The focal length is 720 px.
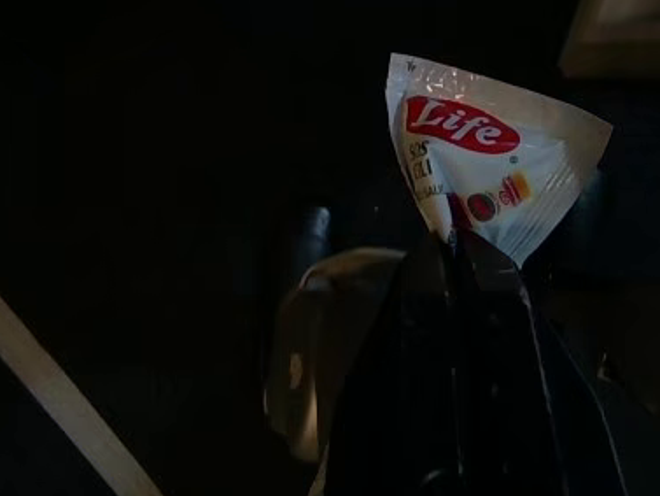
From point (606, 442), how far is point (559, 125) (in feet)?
0.216

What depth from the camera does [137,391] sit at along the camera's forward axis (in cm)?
61.9

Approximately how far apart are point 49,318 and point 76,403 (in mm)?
76

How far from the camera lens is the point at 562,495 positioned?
0.202 feet

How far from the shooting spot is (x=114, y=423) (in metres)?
0.624

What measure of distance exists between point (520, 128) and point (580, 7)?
497mm

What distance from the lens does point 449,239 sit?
103 mm

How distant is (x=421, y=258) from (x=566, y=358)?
25 mm

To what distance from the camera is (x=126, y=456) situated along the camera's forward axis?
0.632m

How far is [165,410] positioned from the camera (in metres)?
0.624

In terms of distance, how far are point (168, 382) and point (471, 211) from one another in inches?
21.35

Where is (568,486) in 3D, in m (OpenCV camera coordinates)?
(0.021, 0.021, 0.062)

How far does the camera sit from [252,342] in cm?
62.0

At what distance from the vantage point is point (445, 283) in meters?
0.087

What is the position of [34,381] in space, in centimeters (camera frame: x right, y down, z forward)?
(-23.6, 10.5, 60.9)

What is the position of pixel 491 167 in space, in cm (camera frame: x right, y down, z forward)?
(2.6, -1.3, 11.3)

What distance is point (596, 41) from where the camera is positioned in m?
0.538

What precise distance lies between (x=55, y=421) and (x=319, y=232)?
0.865 feet
